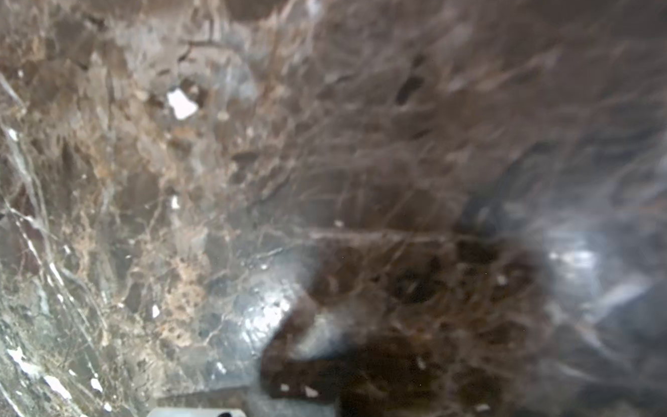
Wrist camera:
Let me check the distance from the point at column 267, row 73 to the point at column 342, row 186. (in inches)
Answer: 1.1 inches
What depth would a depth sensor at the camera report for the point at column 363, row 65? (in inches)
Answer: 2.7 inches
does the camera sit more than 2 inches from the point at column 267, row 73
Return a boolean.
Answer: true
